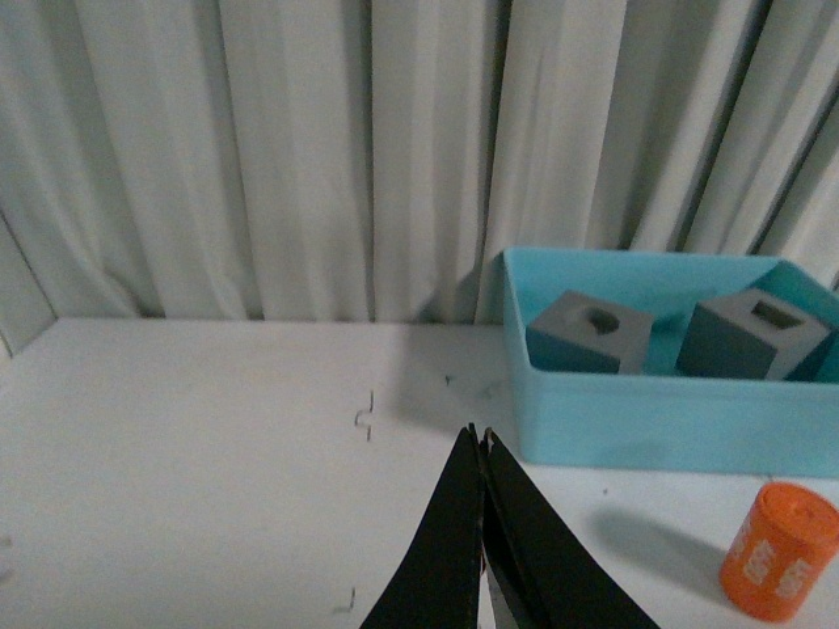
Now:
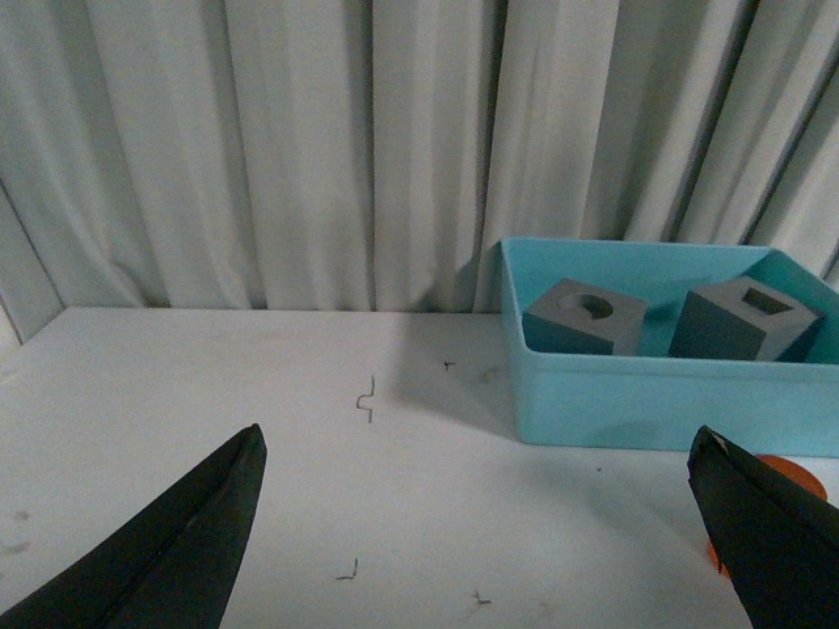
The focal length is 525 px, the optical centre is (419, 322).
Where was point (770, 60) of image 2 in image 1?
[781, 68]
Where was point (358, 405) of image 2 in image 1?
[356, 422]
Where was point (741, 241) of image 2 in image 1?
[749, 251]
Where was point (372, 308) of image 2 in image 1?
[372, 319]
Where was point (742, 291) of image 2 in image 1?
[751, 304]
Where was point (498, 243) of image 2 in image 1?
[501, 253]
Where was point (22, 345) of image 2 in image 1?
[13, 358]
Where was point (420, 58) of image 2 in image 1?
[420, 65]
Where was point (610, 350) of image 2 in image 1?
[616, 367]
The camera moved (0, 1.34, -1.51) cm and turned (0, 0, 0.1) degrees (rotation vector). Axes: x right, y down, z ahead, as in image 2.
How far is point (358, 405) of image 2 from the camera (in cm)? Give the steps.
Match in image 1: (356, 422)
Lens distortion: small
Corrected for the turn = (356, 422) rotated by (0, 0, -0.1) degrees = (356, 422)
Parallax in y = 422 − 405 = 17 px
Pixels from centre = 422 − 322 = 100 px
Depth = (focal length × move down − pixels from centre × move ahead) ÷ parallax = (525 × 1.34 − 100 × (-1.51)) ÷ 17 = (703.5 − (-151)) ÷ 17 = 854.5 ÷ 17 = 50.3 cm
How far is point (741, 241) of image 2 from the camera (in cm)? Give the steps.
Match in image 1: (749, 251)
Lens distortion: small
Corrected for the turn = (749, 251) rotated by (0, 0, -0.1) degrees = (749, 250)
Parallax in y = 250 − 241 = 9 px, too small to triangulate
Depth ≈ 60.9 cm
